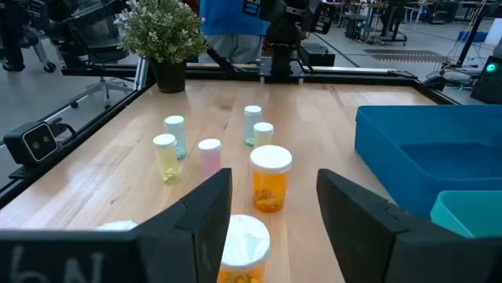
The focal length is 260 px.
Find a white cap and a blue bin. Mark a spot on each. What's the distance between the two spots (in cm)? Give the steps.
White cap: at (271, 158), depth ≈ 27.7 cm
Blue bin: at (429, 146), depth ≈ 42.7 cm
Difference in the image plane ≈ 27.9 cm
Depth difference = 42.7 - 27.7 = 15.0 cm
Total distance = √(difference in the image plane² + depth difference²) = √(27.9² + 15.0²) = 31.7 cm
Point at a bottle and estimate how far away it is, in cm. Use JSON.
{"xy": [165, 141], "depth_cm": 30.9}
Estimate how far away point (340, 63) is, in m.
3.175
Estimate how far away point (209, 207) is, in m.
0.074
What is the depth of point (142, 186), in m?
0.329
